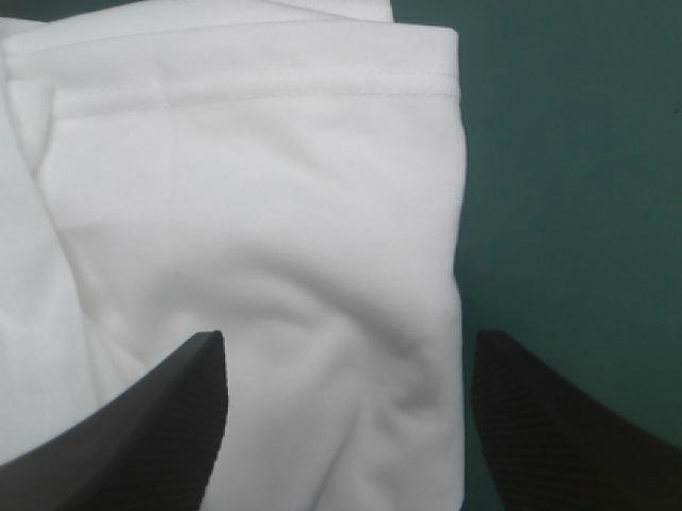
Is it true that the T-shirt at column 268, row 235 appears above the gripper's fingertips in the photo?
Yes.
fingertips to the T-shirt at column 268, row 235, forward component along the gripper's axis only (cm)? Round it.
It's 7 cm.
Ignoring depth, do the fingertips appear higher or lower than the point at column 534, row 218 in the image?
In the image, the fingertips appear lower than the point at column 534, row 218.
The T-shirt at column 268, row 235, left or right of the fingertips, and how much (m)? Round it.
Something like 0.03 m left.
